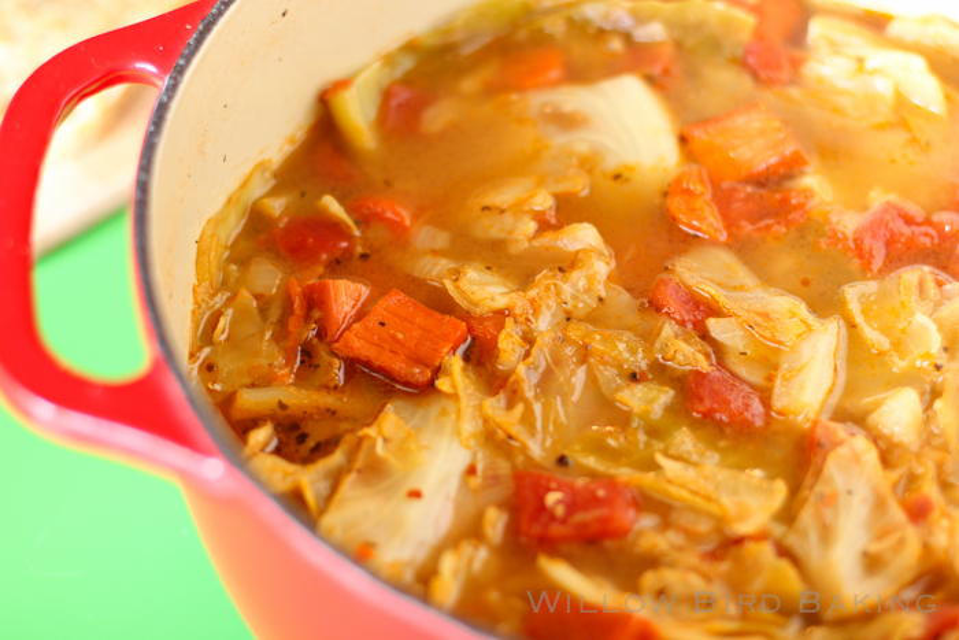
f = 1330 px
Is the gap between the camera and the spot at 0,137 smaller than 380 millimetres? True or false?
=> True.
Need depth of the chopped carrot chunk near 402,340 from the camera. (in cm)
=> Approximately 30.7 centimetres.
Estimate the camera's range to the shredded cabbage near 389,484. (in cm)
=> Approximately 27.7 centimetres.
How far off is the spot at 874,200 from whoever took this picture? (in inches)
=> Approximately 13.5 inches.
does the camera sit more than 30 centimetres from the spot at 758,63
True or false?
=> True.
